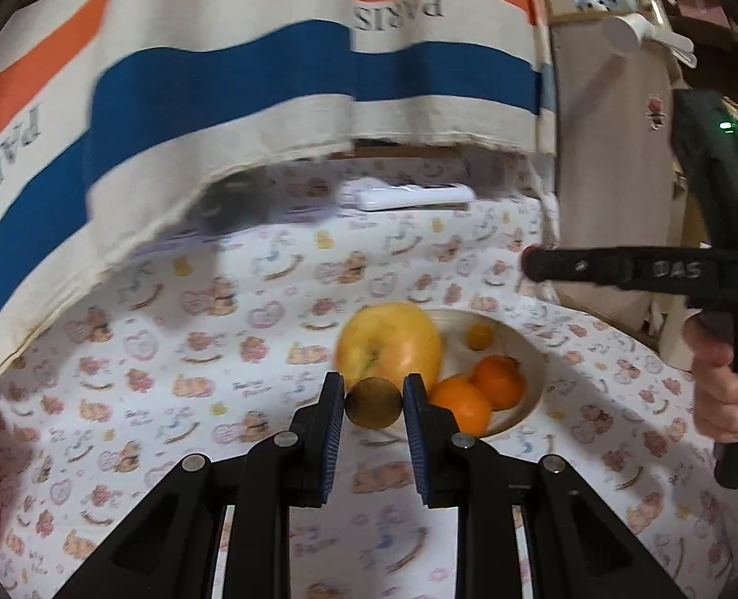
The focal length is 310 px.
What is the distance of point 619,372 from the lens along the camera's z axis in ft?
0.872

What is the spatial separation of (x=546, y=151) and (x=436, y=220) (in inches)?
6.88

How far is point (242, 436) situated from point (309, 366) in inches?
4.28

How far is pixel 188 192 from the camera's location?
0.517 ft

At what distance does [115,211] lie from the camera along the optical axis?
12.3cm

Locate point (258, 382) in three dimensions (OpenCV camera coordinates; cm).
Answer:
(-11.2, 8.5, 29.1)

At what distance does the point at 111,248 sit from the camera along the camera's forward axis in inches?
5.20

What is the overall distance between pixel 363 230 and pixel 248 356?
17.5cm

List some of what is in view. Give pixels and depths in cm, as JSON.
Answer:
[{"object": "bear-print cloth", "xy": [222, 318], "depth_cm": 26.0}, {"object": "small brownish-yellow round fruit", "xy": [374, 409], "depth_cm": 12.1}, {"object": "big yellow apple", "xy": [389, 344], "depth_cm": 21.3}, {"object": "white remote", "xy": [414, 196], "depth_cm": 31.3}, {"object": "cream plate", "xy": [533, 364], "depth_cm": 26.0}, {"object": "small yellow tomato", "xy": [480, 336], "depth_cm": 30.8}]

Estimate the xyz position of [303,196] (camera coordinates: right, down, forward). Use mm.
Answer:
(-81, -128, 360)

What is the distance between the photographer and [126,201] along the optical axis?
0.404 feet

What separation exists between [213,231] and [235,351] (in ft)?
0.400

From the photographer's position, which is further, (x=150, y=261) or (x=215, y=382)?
(x=215, y=382)

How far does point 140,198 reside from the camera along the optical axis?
0.127 metres

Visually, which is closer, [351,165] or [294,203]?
[294,203]

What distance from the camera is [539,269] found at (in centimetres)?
15.4

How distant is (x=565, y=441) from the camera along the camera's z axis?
19.5cm

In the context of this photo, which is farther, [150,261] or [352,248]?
[352,248]
